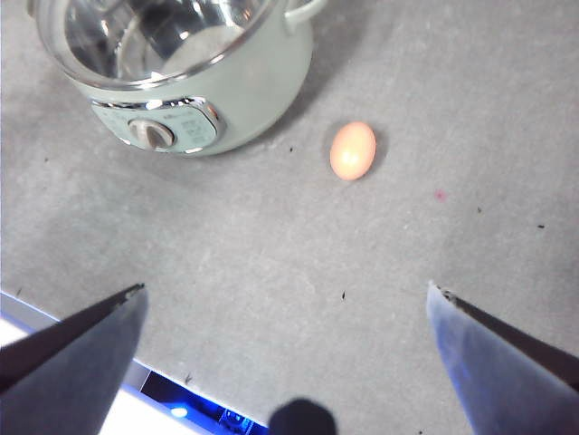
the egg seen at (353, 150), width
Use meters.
Somewhere near 0.044 meters.
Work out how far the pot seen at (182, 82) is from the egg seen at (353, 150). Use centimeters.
Best guess: 16.2 centimeters.
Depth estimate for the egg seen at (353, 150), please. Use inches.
That's 15.1 inches.
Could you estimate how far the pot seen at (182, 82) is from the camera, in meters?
Looks like 0.327 meters.
